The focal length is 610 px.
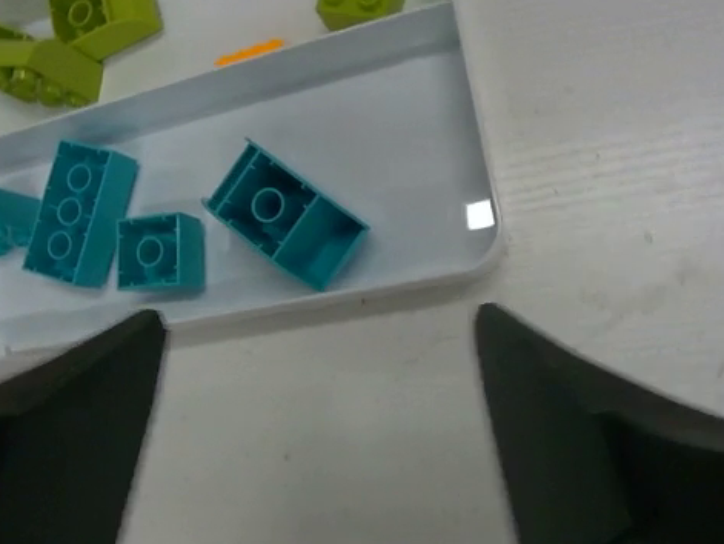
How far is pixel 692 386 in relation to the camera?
223 millimetres

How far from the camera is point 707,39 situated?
0.757 feet

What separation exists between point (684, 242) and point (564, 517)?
6.54 inches

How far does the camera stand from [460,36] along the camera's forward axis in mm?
221

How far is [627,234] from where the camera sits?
23.3 centimetres

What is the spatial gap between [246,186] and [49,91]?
0.125 metres

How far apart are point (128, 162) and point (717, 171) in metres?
0.247

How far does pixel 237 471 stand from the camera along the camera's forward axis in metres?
0.267

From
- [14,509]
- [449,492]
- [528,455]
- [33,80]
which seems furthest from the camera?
[33,80]

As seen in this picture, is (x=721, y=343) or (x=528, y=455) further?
(x=721, y=343)

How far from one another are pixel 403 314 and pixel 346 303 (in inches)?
0.98

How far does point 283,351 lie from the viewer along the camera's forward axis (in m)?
0.265

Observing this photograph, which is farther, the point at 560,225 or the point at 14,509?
the point at 560,225

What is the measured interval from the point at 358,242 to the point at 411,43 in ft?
0.282

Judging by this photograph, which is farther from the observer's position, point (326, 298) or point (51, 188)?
point (51, 188)

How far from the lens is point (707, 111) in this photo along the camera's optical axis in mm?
229

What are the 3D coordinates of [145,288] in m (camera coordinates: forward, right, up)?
(0.260, -0.094, -0.007)

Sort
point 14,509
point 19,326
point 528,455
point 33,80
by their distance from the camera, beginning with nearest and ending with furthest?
1. point 14,509
2. point 528,455
3. point 33,80
4. point 19,326

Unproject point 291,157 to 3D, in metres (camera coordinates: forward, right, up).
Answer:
(0.269, -0.032, 0.051)

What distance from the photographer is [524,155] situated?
0.804 feet

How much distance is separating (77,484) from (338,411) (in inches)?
6.32

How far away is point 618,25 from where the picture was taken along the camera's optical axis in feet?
0.786

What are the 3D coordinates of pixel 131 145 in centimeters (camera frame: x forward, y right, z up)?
(29.1, -11.3, 6.2)
